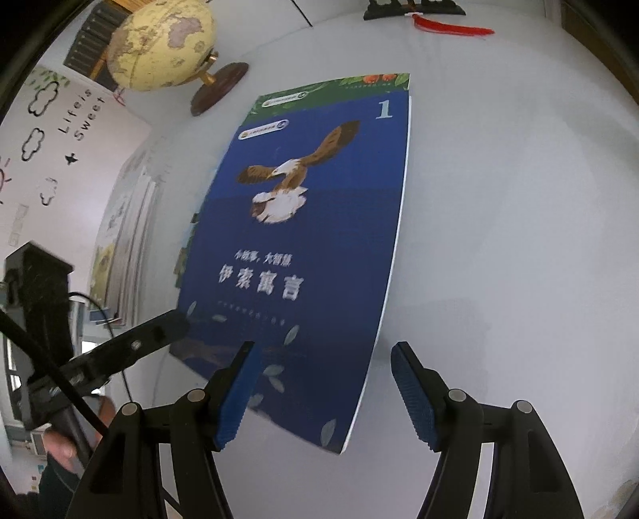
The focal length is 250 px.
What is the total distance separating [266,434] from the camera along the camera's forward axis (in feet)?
0.470

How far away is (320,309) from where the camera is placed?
0.413 feet

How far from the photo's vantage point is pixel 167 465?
19.1 cm

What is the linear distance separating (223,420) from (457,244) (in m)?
0.132

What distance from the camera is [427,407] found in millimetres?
70

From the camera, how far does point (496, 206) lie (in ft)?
0.357

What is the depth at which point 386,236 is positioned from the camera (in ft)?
0.391

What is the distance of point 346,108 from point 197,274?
0.562 feet

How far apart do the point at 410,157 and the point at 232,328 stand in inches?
6.27

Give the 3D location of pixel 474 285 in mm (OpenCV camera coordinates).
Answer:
(78, 2, 109)

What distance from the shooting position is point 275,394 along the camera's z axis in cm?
12.6

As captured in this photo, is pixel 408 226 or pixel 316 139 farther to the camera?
pixel 316 139

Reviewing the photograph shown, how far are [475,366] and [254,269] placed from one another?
5.43 inches

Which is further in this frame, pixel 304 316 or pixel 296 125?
pixel 296 125

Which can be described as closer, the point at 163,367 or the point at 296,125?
the point at 296,125

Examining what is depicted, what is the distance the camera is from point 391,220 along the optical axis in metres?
0.120

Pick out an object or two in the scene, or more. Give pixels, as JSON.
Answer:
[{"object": "yellow globe", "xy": [163, 43]}]

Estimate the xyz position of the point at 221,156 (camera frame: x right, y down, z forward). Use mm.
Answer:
(-115, -143, 235)
